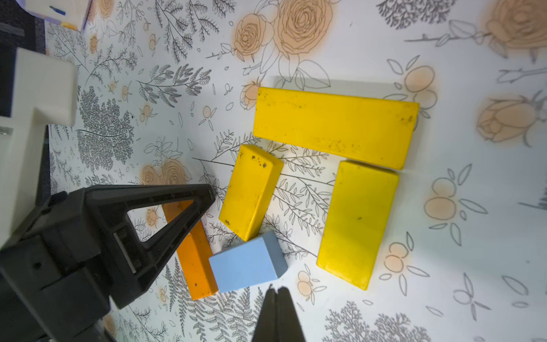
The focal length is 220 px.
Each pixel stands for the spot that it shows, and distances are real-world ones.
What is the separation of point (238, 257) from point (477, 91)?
6.43 inches

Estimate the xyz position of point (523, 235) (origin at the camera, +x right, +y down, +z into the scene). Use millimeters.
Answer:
(110, 26, 97)

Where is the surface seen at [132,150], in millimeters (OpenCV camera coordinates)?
(-161, -22, 255)

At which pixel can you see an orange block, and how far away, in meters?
[193,258], 0.191 meters

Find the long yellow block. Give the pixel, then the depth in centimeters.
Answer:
[335, 128], 12.1 centimeters

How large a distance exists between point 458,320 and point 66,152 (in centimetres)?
49.7

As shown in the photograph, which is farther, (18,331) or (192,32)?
(192,32)

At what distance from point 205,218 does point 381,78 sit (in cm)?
16.8

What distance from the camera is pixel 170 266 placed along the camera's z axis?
0.768ft

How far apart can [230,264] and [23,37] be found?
0.522m

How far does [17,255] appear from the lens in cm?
9.2

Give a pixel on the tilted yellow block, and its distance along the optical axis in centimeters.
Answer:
[248, 190], 15.5 centimeters

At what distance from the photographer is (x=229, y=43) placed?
0.173m

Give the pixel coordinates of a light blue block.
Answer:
(247,262)

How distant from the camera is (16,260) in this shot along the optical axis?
0.092 m

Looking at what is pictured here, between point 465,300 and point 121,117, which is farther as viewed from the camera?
point 121,117

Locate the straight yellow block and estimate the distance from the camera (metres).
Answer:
(357, 224), 0.119 metres

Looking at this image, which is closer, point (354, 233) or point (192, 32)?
point (354, 233)

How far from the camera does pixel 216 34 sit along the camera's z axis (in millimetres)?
179

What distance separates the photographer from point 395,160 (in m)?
0.108

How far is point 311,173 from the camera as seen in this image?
14.6 cm

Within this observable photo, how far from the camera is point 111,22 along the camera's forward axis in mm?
259
